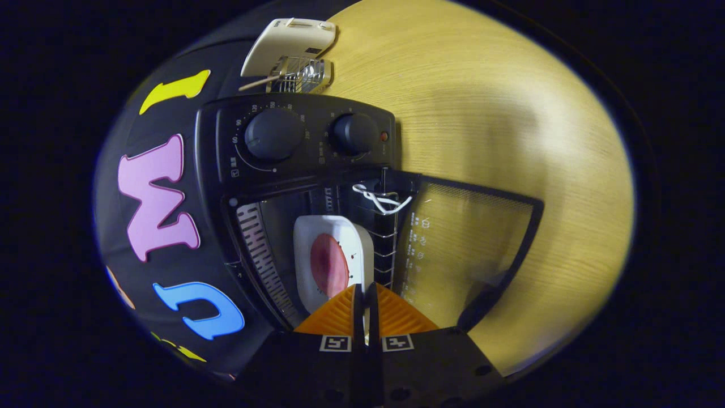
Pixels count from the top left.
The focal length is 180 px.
**Question:** Estimate the camera's range to the small reddish lamp at x=384, y=136. Tell me briefly.
**Answer:** That's 15.4 cm.

**Question:** How far into the scene is the white plate at x=334, y=229, counting from the camera? Tell me briefly.
**Answer:** I'd estimate 17.9 cm.

**Question:** I'd like to know which is nearer the camera: point x=305, y=173 or point x=357, y=160. Tell me briefly.
**Answer:** I'd say point x=305, y=173.

**Question:** is point x=442, y=244 more distant from the lens than point x=340, y=158
(Y/N)
**Answer:** Y.

